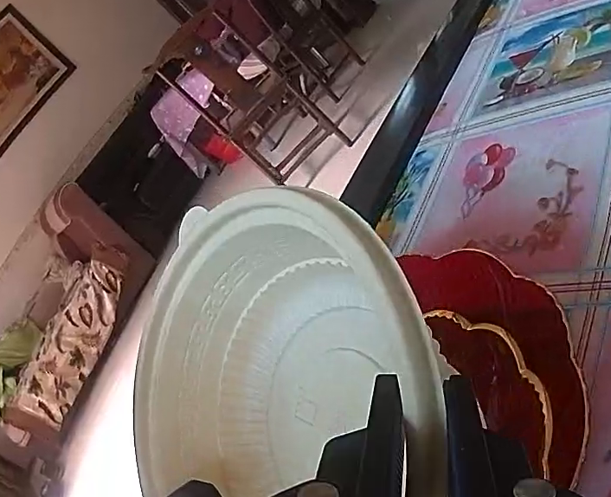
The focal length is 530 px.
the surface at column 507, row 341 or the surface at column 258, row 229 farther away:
surface at column 507, row 341
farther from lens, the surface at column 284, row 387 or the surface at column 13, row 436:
surface at column 13, row 436
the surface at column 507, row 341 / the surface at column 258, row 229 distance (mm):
107
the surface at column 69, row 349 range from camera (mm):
3420
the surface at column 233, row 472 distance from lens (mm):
197
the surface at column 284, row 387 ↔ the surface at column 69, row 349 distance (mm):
3676
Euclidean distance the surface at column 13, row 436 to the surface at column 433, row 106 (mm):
3973
